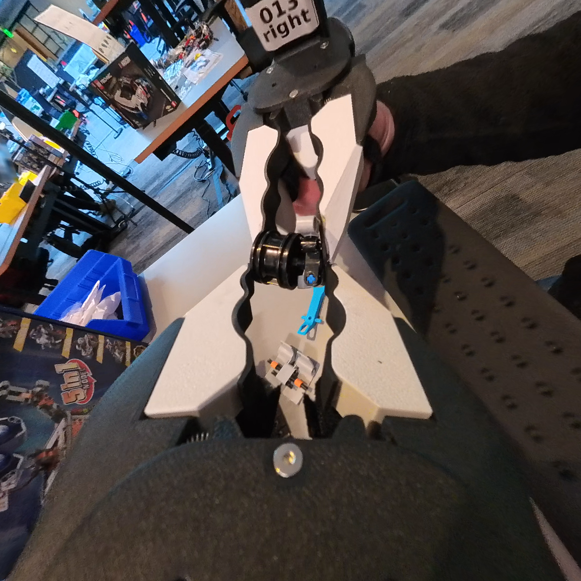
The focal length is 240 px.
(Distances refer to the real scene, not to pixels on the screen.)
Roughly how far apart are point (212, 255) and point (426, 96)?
0.38 metres

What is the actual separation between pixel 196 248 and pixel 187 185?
2236 mm

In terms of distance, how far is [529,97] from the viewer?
20.3cm

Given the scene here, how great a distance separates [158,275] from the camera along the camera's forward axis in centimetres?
53.4

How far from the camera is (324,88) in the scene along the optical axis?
5.87 inches

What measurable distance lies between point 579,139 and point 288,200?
0.908 feet

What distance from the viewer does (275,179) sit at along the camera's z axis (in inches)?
6.21

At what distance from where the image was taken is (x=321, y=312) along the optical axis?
0.31 metres

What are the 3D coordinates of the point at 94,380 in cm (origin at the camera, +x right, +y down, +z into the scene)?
(-27.2, 12.5, 33.8)

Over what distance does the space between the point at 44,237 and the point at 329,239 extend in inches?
135.68

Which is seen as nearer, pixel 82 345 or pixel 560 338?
pixel 560 338

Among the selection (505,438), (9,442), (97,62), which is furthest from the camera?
(97,62)

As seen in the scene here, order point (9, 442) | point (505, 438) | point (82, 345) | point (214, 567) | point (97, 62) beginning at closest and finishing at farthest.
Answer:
point (214, 567), point (505, 438), point (9, 442), point (82, 345), point (97, 62)

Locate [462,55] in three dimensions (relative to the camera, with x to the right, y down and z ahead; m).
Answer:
(0.934, -1.273, 1.320)

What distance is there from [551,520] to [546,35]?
1.187 feet

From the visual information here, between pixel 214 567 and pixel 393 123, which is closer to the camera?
pixel 214 567

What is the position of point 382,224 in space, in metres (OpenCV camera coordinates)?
(0.110, -0.079, 0.291)

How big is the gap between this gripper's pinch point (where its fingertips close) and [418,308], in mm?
156

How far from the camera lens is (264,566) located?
37 mm

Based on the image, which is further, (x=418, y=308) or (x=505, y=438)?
(x=418, y=308)

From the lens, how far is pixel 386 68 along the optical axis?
157.7 cm

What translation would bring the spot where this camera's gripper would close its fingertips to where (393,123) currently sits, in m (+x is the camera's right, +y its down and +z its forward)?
(0.084, -0.122, 0.049)

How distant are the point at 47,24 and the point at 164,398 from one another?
2.10 m

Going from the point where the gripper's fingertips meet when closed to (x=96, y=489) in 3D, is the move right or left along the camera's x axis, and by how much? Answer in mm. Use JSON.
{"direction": "left", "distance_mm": 39}

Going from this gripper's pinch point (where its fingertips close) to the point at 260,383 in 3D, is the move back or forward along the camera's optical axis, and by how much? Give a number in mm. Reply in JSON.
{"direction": "forward", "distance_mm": 147}

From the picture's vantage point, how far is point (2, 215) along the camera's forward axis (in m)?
1.86

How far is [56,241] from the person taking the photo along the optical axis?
2.48 meters
